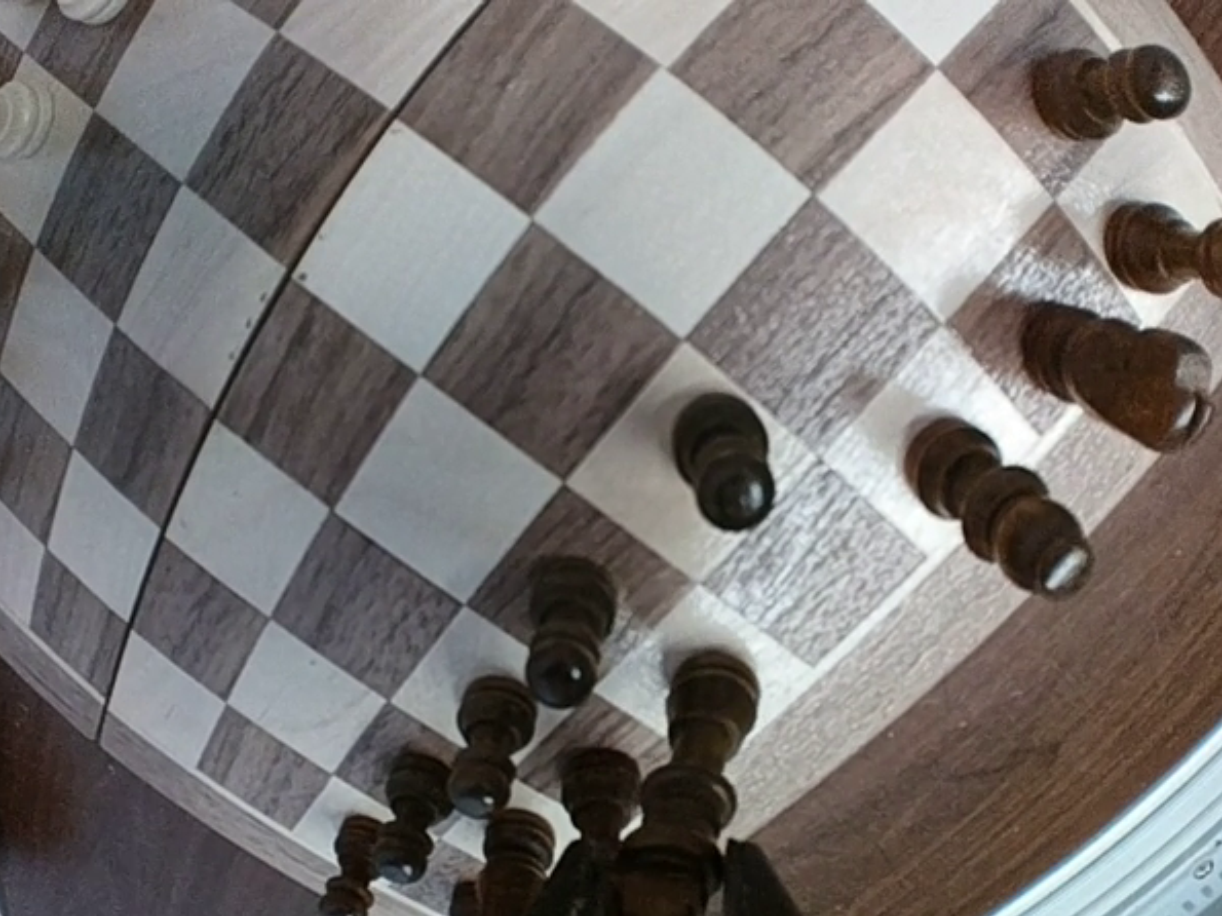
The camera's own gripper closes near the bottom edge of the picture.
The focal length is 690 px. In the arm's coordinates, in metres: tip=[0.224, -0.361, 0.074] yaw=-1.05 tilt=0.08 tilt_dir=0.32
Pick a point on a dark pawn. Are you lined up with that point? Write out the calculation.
Dark pawn: pixel (723, 446)
Going straight down, the gripper lands at: (664, 871)
Gap right in the image: about 0.007 m
Gap up in the image: about 0.059 m
Image right, in the arm's axes = (cos(yaw), sin(yaw)) = (cos(-1.05), sin(-1.05)) = (0.498, -0.867)
Image up, in the arm's axes = (-sin(yaw), cos(yaw)) = (0.867, 0.498)
Move = gap right * image right + gap up * image up = 0.007 * (0.498, -0.867) + 0.059 * (0.867, 0.498) = (0.055, 0.023) m
Goal = tip + move = (0.224, -0.361) + (0.055, 0.023) = (0.279, -0.338) m
Distance to move = sqrt(0.055^2 + 0.023^2) = 0.060 m
Lined up (within 0.02 m)? 0.060 >= 0.02, so no
